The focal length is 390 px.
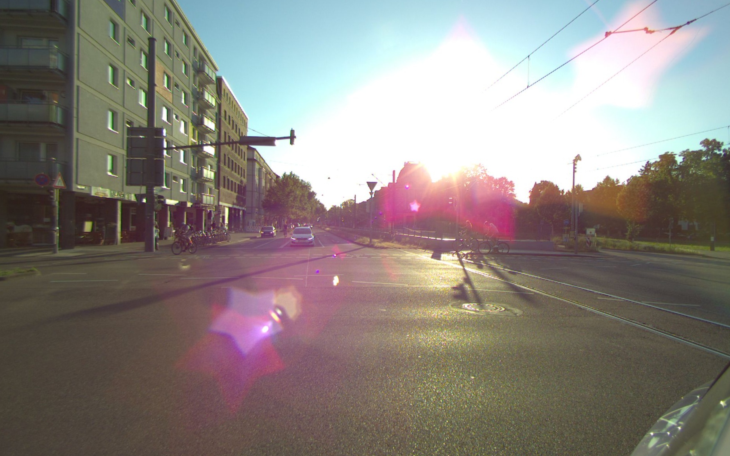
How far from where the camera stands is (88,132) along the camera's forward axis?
22267 mm

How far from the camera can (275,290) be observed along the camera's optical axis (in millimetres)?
8345

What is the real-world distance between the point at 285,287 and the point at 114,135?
23.0 metres

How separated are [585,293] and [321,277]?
638cm

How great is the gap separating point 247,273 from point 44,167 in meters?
16.3

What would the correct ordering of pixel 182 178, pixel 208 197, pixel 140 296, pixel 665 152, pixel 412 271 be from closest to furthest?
pixel 140 296, pixel 412 271, pixel 182 178, pixel 208 197, pixel 665 152

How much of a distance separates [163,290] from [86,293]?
1.46 meters

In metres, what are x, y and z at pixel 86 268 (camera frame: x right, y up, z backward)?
(-8.82, -1.25, -12.22)

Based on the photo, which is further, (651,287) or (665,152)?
(665,152)

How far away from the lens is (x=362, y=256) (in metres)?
17.9

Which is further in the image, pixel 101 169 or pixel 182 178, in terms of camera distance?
pixel 182 178

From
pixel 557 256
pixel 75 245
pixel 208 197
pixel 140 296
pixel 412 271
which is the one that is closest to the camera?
pixel 140 296

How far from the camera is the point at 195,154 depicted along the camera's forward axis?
4194cm

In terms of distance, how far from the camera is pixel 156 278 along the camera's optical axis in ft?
32.9

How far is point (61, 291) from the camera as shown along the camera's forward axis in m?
7.97

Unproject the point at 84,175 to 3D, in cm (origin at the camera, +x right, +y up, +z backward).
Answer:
(-1603, 287, -2201)

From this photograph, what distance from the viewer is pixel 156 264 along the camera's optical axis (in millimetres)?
13834

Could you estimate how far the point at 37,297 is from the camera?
7272mm

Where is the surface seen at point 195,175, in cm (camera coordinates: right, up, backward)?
(-1843, 553, -4200)

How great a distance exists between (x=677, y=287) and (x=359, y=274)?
8.05 m

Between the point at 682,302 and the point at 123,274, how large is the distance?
1353 cm

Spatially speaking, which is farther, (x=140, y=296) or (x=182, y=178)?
(x=182, y=178)

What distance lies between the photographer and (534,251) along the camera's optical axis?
2200 centimetres
